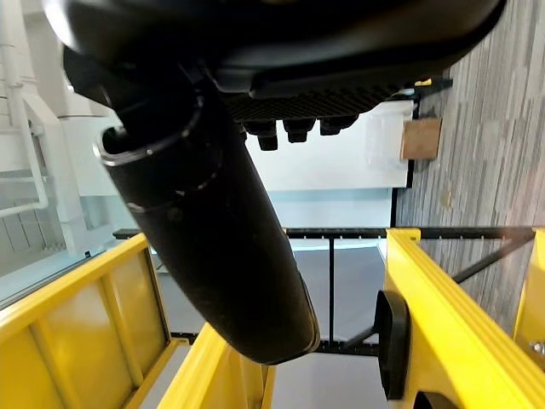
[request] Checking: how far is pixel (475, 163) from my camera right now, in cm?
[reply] Maybe 114.6 centimeters.
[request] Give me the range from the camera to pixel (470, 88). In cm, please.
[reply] About 113.0 centimeters.
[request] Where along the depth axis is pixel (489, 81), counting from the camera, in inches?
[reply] Depth: 39.9 inches.
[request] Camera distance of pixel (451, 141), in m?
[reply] Looks like 1.314 meters.
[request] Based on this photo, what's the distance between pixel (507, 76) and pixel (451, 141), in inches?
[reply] They're about 16.5 inches apart.
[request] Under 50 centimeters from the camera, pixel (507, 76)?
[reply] No.
